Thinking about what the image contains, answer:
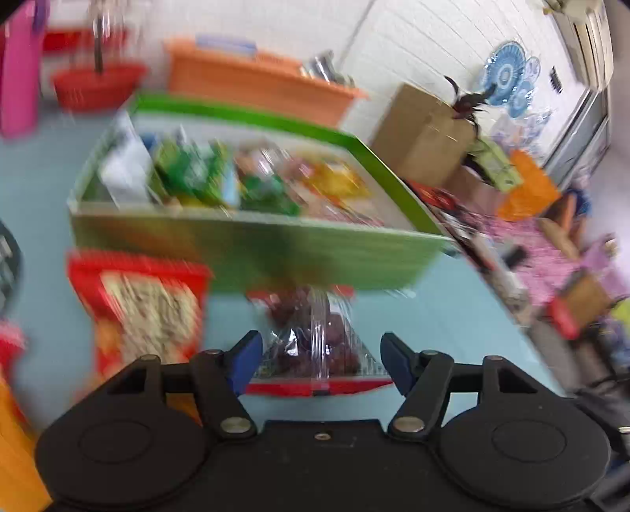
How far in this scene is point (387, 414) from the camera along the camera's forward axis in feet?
0.587

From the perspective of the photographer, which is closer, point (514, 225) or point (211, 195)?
point (211, 195)

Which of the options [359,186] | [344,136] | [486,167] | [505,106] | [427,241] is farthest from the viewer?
[505,106]

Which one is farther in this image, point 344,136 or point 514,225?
point 514,225

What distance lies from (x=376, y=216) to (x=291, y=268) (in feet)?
0.433

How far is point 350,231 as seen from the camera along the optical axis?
0.600 ft

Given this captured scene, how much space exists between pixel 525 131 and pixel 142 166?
5.438 ft

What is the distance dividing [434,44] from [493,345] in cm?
79.5

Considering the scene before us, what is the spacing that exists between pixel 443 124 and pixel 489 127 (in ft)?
1.835

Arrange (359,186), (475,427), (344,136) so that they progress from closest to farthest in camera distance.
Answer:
(475,427)
(359,186)
(344,136)

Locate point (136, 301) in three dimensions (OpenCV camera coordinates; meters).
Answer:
(-0.083, 0.014, 0.111)

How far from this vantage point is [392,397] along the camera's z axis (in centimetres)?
19.0

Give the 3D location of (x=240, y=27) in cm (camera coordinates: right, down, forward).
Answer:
(-16.1, -47.4, 41.1)

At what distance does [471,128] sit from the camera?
690mm

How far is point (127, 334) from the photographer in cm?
10.4

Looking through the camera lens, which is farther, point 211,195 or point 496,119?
point 496,119

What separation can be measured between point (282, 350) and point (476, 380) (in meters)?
0.092

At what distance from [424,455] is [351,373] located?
0.089m

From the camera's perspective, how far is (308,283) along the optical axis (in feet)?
0.697

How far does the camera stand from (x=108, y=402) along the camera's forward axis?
0.057 metres

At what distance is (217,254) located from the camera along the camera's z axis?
6.25 inches

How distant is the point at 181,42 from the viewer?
1.110 feet

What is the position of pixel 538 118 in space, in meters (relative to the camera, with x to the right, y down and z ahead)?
(1.151, -0.808, 1.088)
